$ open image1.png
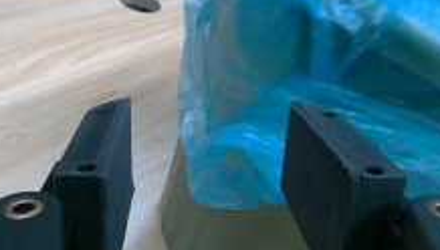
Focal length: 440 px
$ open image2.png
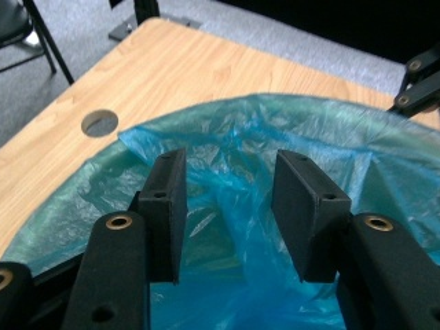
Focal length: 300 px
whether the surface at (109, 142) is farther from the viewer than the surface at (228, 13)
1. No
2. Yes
1. No
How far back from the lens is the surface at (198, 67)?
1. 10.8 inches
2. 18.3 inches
2. 18.3 inches
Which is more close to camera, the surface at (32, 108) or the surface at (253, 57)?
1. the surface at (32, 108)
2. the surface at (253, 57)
2. the surface at (253, 57)
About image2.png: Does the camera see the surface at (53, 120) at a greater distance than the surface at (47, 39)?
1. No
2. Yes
1. No
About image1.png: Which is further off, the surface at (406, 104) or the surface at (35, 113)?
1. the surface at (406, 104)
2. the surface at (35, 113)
2. the surface at (35, 113)
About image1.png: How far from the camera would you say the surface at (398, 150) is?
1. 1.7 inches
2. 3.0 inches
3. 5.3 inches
3. 5.3 inches
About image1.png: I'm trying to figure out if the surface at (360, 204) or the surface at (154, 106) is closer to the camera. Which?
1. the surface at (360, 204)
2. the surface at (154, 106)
1. the surface at (360, 204)
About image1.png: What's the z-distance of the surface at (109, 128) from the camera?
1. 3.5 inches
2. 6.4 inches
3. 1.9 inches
1. 3.5 inches
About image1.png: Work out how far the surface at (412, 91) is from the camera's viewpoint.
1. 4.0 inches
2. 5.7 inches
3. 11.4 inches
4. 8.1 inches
2. 5.7 inches
